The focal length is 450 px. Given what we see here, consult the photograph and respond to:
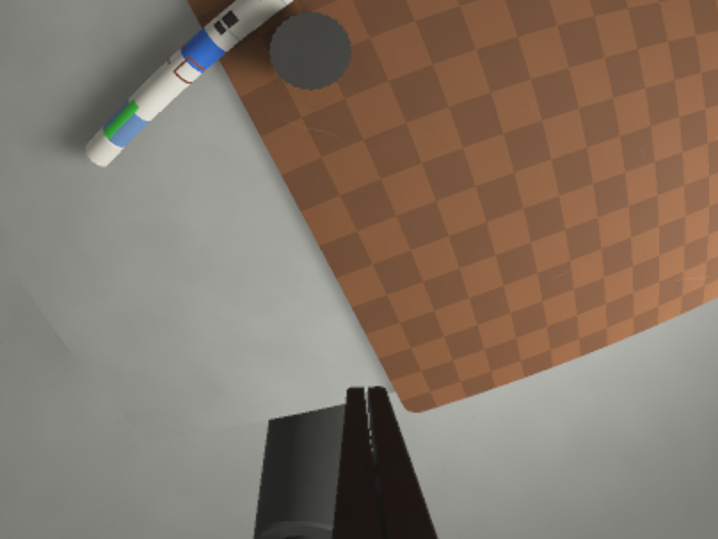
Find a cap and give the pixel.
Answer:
[310,50]

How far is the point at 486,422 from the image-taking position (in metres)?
1.313

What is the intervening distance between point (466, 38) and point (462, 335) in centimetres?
15.8

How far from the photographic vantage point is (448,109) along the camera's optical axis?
18.7 centimetres

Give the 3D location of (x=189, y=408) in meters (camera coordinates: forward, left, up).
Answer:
(0.281, 0.114, -0.093)

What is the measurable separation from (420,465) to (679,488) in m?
1.562

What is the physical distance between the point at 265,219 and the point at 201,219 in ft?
0.105

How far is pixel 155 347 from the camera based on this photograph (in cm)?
25.2

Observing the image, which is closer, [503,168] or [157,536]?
[503,168]

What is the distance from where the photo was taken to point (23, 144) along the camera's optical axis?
0.596ft

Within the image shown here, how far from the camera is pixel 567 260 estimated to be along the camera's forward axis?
22.9cm

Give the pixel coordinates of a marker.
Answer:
(210, 48)

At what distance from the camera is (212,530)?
5.456 ft

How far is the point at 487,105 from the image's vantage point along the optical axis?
0.187 m

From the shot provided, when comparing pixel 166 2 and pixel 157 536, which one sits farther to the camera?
pixel 157 536

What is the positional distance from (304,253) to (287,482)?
241 mm

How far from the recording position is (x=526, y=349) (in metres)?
0.261

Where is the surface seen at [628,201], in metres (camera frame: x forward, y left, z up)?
(0.211, -0.143, 0.038)
